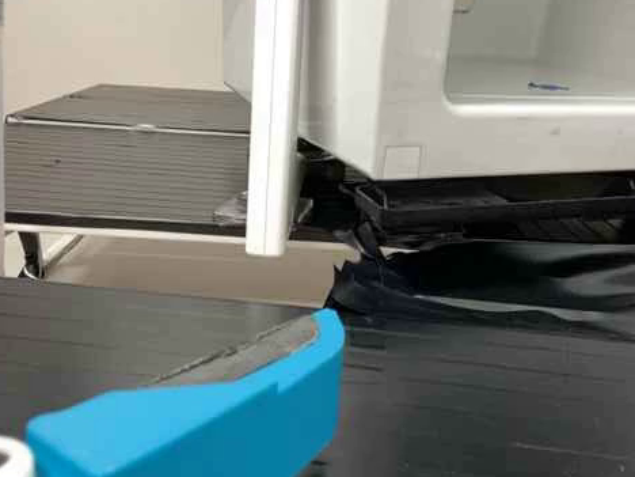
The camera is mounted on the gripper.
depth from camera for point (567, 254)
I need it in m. 0.337 metres
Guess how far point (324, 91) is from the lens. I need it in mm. 323 millimetres
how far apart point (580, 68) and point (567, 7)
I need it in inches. 2.3 inches
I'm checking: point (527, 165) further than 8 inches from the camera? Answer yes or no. Yes
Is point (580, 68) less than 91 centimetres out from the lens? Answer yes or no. Yes
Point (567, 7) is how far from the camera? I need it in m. 0.531 metres
